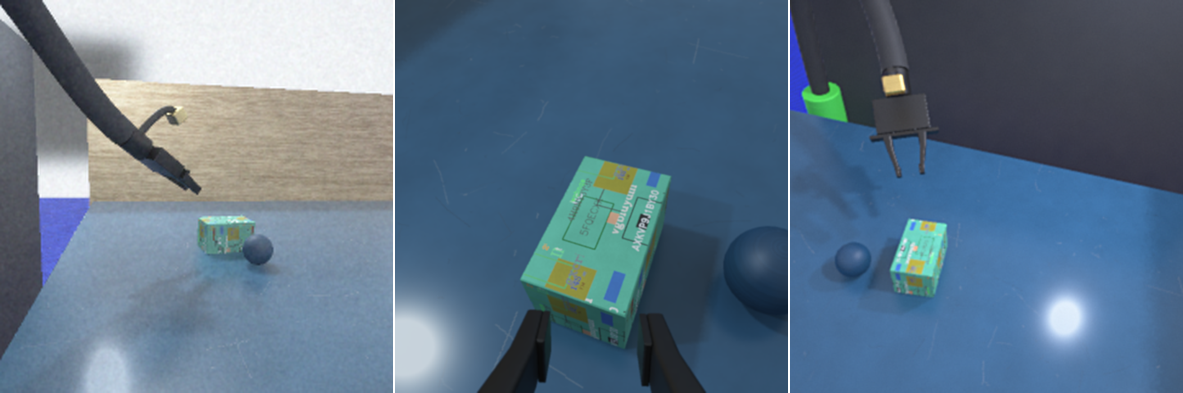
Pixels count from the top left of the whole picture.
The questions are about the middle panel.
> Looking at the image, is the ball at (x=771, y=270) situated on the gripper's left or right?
right
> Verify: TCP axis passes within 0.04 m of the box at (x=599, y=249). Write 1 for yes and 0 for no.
1
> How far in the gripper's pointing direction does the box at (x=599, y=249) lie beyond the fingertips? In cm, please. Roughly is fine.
10
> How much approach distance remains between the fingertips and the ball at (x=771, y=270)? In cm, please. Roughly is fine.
9
